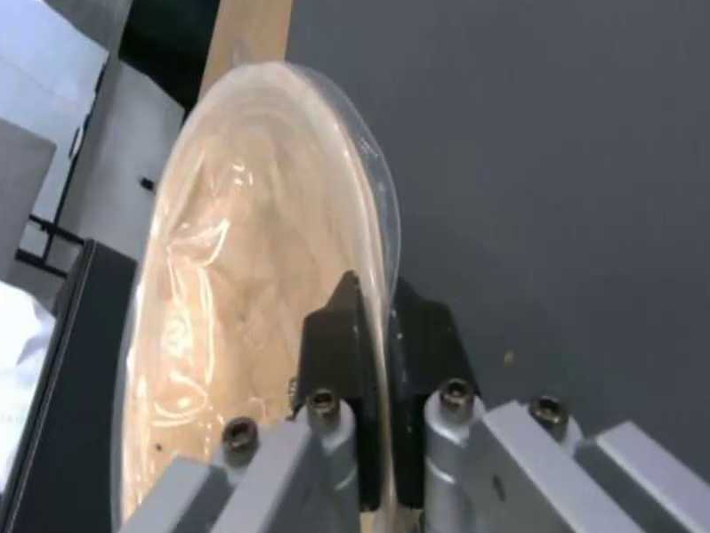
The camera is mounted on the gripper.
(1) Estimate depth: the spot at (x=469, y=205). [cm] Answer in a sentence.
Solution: The z-distance from the camera to the spot at (x=469, y=205) is 19.3 cm.
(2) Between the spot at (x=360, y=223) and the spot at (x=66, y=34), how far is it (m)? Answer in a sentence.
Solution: The straight-line distance between the spot at (x=66, y=34) and the spot at (x=360, y=223) is 2.817 m.
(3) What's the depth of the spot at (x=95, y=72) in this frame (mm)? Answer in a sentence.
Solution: In this image, the depth of the spot at (x=95, y=72) is roughly 2353 mm.
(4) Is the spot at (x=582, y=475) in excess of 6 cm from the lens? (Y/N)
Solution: Y
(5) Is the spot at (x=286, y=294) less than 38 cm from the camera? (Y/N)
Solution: Y
